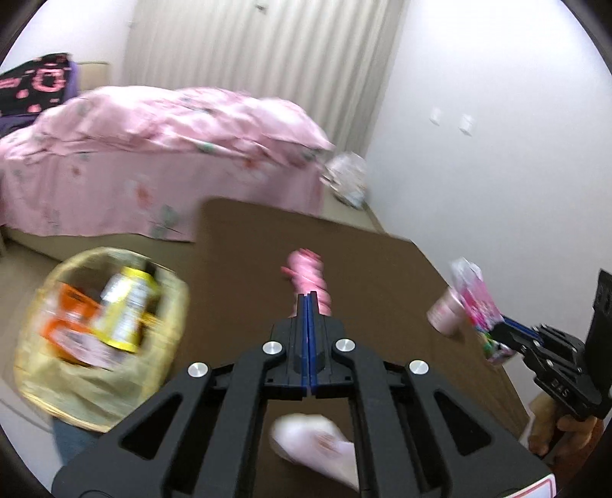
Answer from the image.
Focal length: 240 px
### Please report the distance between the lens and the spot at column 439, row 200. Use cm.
I'd estimate 111.2 centimeters.

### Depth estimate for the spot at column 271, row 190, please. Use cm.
Close to 56.4 centimeters.

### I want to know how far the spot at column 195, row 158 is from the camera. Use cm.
About 50.1 centimeters.

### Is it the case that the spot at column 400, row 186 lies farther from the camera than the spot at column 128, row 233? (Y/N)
Y.

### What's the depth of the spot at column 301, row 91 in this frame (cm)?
191.3 centimeters or so.

